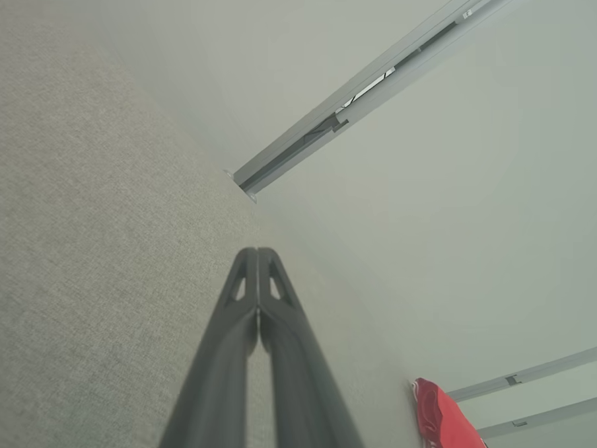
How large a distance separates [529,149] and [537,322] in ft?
1.74

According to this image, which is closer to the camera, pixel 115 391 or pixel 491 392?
pixel 115 391

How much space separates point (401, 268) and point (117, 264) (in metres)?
0.76

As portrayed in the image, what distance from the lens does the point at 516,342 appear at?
3.269 feet

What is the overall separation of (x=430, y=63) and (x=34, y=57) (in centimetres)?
58.3

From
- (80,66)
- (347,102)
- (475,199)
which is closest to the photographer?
(80,66)

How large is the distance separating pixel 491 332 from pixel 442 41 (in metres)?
0.79

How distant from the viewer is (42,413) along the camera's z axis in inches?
5.17

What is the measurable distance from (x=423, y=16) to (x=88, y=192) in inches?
22.65

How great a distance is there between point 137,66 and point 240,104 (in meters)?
0.21

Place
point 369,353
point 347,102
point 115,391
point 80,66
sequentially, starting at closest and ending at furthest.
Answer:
1. point 115,391
2. point 80,66
3. point 369,353
4. point 347,102

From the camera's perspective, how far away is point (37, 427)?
0.13 m

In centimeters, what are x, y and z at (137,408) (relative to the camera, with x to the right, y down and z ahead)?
(-8.5, 9.8, 16.7)

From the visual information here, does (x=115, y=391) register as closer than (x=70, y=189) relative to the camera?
Yes

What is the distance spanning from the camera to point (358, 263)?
0.86 meters

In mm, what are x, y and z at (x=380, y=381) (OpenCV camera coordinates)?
(109, 214, 464)

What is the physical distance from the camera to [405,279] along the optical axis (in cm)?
87.8

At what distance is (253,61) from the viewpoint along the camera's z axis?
1.899 ft

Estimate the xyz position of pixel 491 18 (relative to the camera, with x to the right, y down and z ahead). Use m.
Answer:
(0.308, -0.329, 0.532)

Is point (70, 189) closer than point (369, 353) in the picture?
Yes

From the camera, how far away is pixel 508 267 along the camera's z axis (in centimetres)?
84.4

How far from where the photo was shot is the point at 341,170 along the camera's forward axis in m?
0.71

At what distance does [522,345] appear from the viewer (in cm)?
100.2
